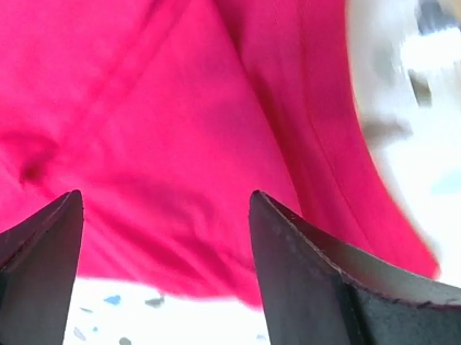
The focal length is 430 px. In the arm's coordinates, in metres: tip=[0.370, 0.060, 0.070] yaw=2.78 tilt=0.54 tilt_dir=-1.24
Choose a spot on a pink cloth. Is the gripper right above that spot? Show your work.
Pink cloth: pixel (124, 41)
Where the gripper would land: (209, 138)
Error right in the image ≈ -0.041 m
Error up in the image ≈ 0.040 m
Image right, in the arm's axes = (cos(yaw), sin(yaw)) = (cos(2.78), sin(2.78)) = (-0.935, 0.354)
Image up, in the arm's axes = (-sin(yaw), cos(yaw)) = (-0.354, -0.935)
Move = error right × image right + error up × image up = -0.041 × (-0.935, 0.354) + 0.040 × (-0.354, -0.935) = (0.024, -0.052) m
Goal = tip + move = (0.370, 0.060) + (0.024, -0.052) = (0.394, 0.008) m
Distance to move = √(0.024² + (-0.052)²) = 0.057 m
Lined up (within 0.02 m)? 0.057 ≥ 0.02, so no
